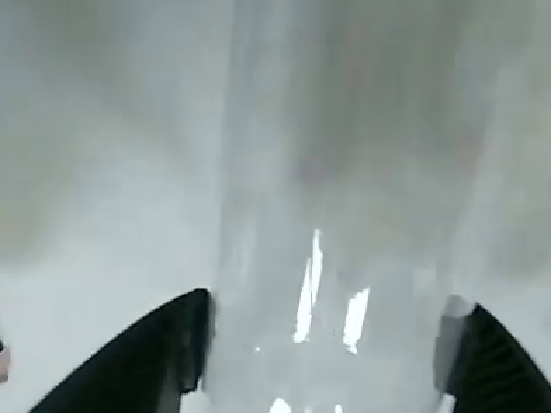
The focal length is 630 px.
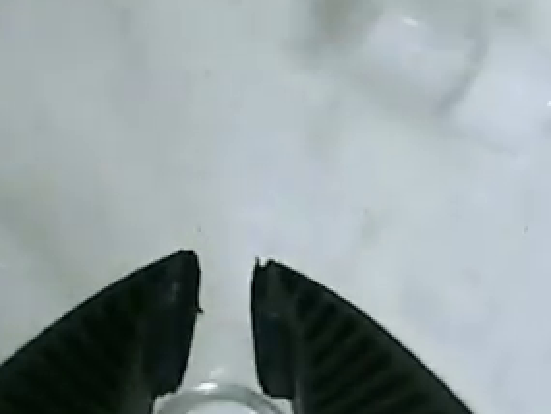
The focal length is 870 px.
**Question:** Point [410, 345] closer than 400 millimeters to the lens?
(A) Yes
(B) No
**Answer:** (A)

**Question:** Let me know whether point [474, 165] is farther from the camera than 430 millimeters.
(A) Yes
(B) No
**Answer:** (B)

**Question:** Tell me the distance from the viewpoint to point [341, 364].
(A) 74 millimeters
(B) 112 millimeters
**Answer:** (B)

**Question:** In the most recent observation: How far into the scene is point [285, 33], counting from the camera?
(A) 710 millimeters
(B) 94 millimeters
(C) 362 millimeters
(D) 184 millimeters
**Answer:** (D)

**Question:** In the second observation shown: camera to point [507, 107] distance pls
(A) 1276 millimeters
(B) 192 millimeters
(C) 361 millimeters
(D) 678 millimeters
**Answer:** (B)

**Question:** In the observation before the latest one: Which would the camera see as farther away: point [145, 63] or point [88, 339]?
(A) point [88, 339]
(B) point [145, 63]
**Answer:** (A)

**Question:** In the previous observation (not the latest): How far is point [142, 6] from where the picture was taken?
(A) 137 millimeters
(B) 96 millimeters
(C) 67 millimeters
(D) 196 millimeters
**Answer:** (A)

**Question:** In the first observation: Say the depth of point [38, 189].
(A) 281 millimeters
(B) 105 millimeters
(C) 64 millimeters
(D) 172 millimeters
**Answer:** (D)

